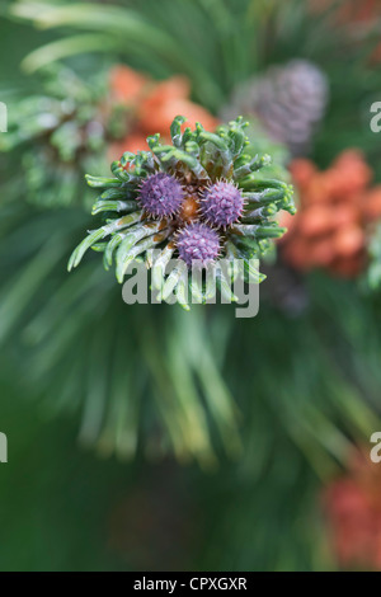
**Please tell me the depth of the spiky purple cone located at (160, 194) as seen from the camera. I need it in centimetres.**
14 cm

